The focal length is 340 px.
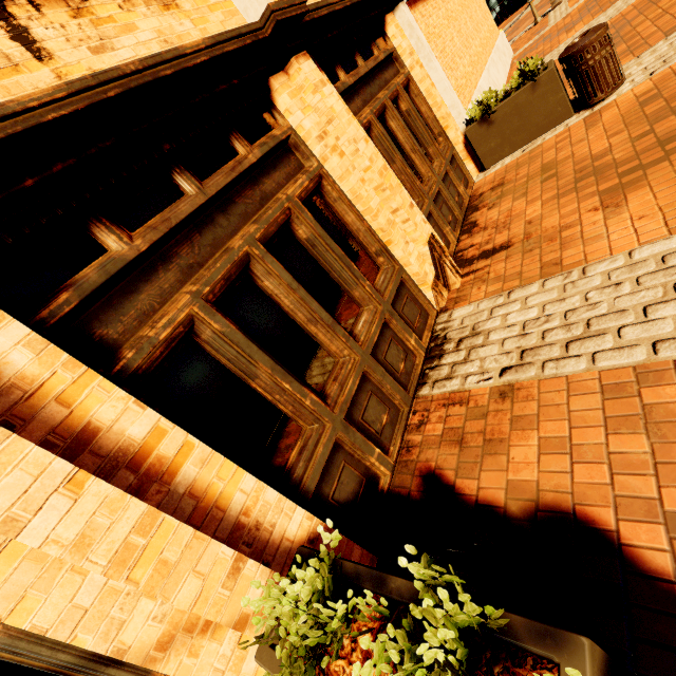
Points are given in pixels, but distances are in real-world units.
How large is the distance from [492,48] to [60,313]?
579 inches

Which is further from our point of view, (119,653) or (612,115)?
(612,115)

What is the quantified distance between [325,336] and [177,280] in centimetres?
131

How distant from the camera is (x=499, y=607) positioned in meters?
1.17

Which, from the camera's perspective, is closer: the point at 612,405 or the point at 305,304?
the point at 612,405

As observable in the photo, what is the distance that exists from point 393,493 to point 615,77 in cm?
658

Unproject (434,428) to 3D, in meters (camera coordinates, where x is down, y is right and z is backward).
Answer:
(0.82, 0.88, -3.08)

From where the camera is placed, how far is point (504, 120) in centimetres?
580

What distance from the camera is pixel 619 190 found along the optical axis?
359cm

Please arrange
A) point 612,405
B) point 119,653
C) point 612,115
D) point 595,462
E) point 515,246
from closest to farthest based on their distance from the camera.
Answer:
point 119,653, point 595,462, point 612,405, point 515,246, point 612,115

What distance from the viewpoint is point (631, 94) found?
479cm

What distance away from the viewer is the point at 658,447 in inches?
75.1

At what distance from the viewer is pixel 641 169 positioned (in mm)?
3580

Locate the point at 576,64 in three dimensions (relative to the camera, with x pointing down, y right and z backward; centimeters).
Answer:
(-405, 353, -501)

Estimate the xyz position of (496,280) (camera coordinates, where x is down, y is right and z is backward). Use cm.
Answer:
(-68, 187, -397)

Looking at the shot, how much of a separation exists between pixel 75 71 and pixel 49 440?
6.93ft

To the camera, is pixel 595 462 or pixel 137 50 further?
pixel 137 50

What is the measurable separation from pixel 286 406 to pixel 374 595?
1.39 m

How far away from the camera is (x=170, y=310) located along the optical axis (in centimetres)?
217

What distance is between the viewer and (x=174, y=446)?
186 centimetres

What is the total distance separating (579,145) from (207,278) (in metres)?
5.49

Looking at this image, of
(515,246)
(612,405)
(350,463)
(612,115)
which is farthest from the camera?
(612,115)

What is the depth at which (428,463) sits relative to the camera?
288 cm
